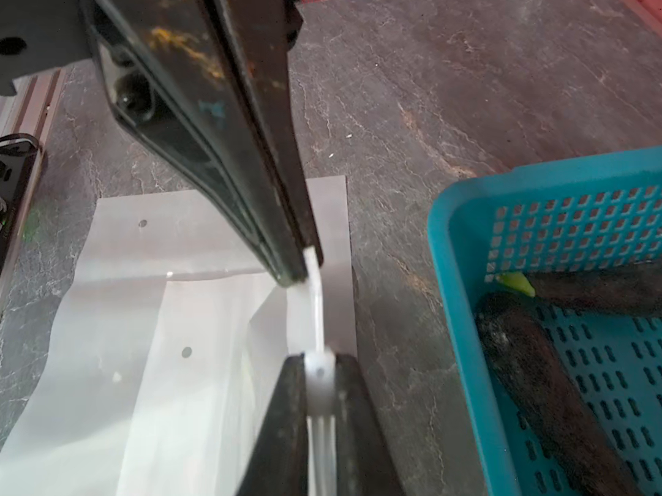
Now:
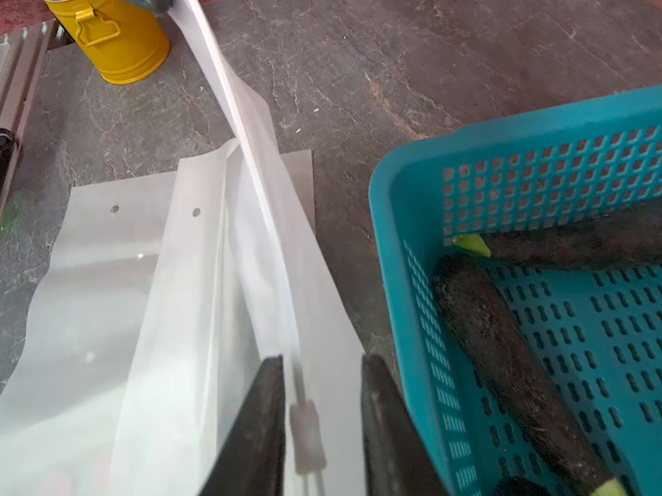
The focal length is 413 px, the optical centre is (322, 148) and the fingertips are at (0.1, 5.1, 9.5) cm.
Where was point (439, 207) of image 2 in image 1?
[487, 245]
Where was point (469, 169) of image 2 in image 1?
[521, 209]
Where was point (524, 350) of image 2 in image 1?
[574, 395]
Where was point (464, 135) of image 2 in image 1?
[518, 175]
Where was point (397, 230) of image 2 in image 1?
[458, 268]
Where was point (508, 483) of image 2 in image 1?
out of view
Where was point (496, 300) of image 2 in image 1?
[544, 342]
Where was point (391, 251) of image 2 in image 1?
[454, 290]
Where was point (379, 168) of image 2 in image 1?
[434, 203]
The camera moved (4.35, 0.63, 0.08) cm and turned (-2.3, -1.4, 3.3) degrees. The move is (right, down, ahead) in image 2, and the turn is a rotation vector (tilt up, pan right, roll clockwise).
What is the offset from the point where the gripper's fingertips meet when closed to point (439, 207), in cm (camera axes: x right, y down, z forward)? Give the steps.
In image 1: (487, 245)
Lens distortion: small
Corrected for the turn = (487, 245) rotated by (2.3, 1.4, -3.3) degrees = (502, 219)
Disparity in x = 502 - 439 = 63 px
Pixels from centre = 502 - 322 = 180 px
Depth = (focal length × move right - pixels from centre × move ahead) / disparity = (413 × 4.35 - 180 × 0.08) / 63 = (1796.55 - 14.4) / 63 = 1782.15 / 63 = 28.3 cm
Right of the camera ≈ 8.1 cm
Down from the camera ≈ 3.8 cm
From the fingertips = (right, down, depth) - fingertips = (8.1, 3.8, 28.3) - (0.1, 5.1, 9.5) = (8.0, -1.3, 18.8) cm
Between the fingers? no
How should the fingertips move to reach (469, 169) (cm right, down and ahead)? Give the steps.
In image 1: (521, 209)
Lens distortion: small
Corrected for the turn = (521, 209) rotated by (2.3, 1.4, -3.3) degrees = (535, 181)
Disparity in x = 535 - 469 = 66 px
Pixels from centre = 535 - 322 = 213 px
Depth = (focal length × move right - pixels from centre × move ahead) / disparity = (413 × 4.35 - 213 × 0.08) / 66 = (1796.55 - 17.04) / 66 = 1779.51 / 66 = 27.0 cm
Right of the camera = (x - centre x) × depth / focal length = (469 - 322) × 27.0 / 413 = 9.6 cm
Down from the camera = (y - centre y) × depth / focal length = (169 - 148) × 27.0 / 413 = 1.4 cm
From the fingertips = (right, down, depth) - fingertips = (9.6, 1.4, 27.0) - (0.1, 5.1, 9.5) = (9.5, -3.7, 17.5) cm
Between the fingers? no
